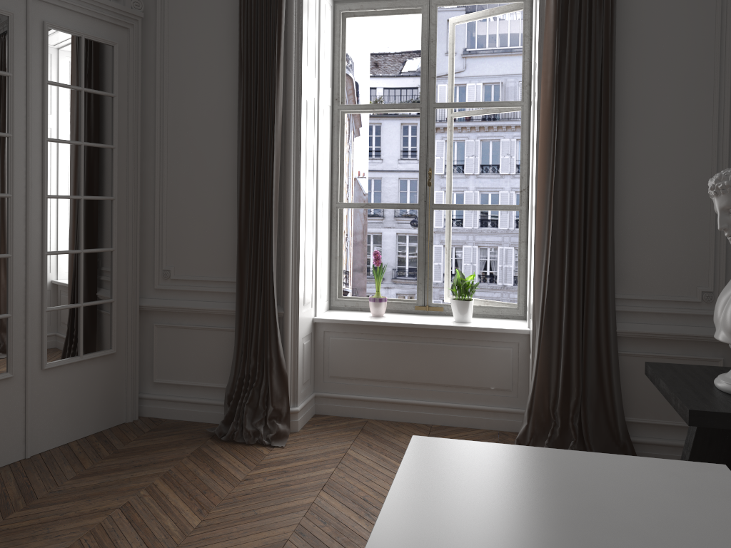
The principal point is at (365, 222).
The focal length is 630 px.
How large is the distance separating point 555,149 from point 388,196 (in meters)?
4.01

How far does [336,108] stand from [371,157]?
2.82m

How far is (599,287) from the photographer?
143 inches

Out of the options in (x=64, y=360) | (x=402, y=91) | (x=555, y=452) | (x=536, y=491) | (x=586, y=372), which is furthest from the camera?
(x=402, y=91)

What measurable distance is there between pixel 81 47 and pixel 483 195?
4.73m

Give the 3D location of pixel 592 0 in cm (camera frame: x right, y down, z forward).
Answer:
(130, -128, 363)

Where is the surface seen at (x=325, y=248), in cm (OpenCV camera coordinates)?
(-29, 19, 466)

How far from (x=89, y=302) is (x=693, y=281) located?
11.9 feet

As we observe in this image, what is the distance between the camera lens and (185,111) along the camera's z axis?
14.1ft

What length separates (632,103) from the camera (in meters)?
3.66

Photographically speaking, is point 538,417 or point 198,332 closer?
point 538,417

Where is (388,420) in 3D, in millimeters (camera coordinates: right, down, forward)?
(160, 1366, 4354)

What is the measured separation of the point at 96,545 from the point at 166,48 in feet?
9.97

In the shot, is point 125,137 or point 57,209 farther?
point 125,137

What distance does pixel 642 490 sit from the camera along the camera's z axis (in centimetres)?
162

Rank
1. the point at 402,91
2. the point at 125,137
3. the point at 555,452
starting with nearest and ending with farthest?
1. the point at 555,452
2. the point at 125,137
3. the point at 402,91

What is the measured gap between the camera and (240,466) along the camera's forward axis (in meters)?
3.55

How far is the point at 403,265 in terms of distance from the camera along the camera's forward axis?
7535 mm

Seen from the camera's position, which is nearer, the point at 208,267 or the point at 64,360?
the point at 64,360

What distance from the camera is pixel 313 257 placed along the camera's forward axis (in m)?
4.42

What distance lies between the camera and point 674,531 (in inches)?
55.7

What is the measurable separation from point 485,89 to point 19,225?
527 cm

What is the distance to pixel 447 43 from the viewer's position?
7.41 meters
